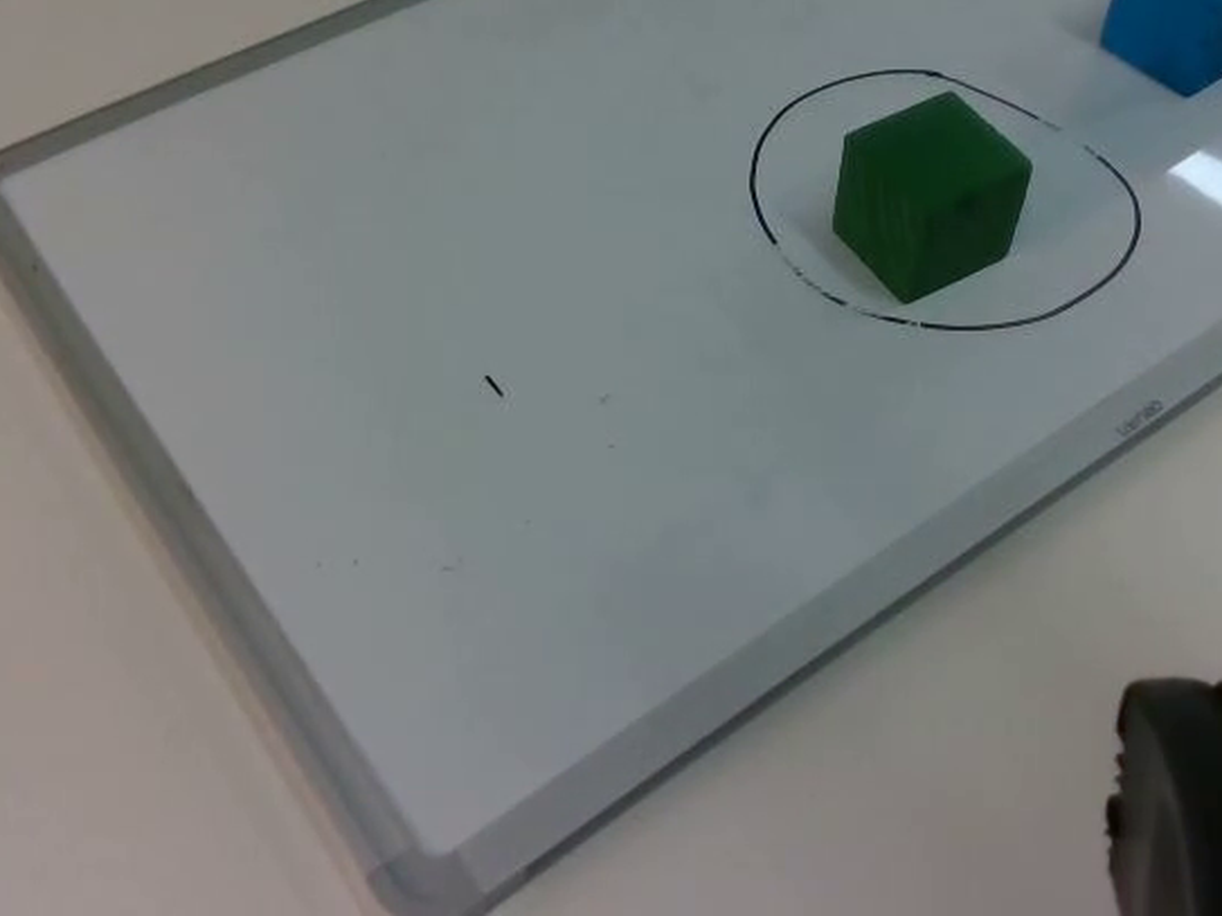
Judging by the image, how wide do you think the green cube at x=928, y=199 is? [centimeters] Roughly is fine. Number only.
7
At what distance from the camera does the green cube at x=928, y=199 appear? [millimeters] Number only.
484
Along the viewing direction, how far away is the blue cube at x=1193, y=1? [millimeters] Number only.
567
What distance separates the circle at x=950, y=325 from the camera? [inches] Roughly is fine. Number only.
20
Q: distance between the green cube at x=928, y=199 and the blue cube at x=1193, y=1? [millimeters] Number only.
174
